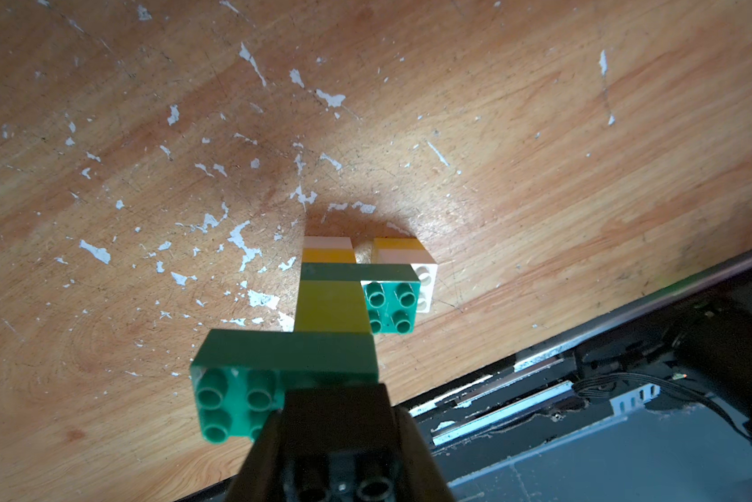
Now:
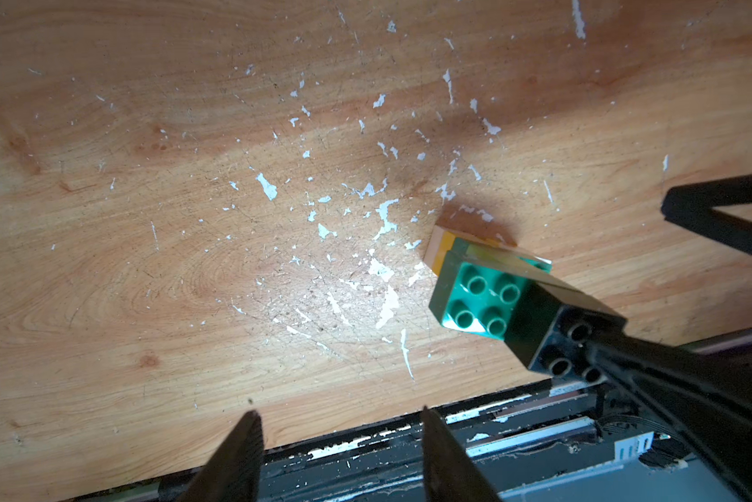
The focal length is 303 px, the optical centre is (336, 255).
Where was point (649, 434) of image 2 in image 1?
[650, 384]
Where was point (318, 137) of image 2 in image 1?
[123, 182]
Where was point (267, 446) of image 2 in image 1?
[223, 477]
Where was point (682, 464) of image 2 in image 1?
[700, 403]
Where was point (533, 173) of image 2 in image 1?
[409, 138]
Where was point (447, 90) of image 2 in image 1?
[253, 71]
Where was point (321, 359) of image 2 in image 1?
hidden
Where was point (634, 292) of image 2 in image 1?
[595, 239]
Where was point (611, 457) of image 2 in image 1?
[609, 413]
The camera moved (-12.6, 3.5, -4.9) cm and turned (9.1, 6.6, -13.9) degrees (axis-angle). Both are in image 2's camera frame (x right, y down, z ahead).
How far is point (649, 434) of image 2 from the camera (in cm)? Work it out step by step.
Same point in image 1: (650, 384)
Lens distortion: small, but non-square pixels can throw off triangulation
Depth by eye: about 33.7 cm
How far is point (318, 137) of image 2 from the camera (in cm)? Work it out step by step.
Same point in image 1: (123, 182)
Lens distortion: small, but non-square pixels can throw off triangulation
Depth by eye: about 22.3 cm
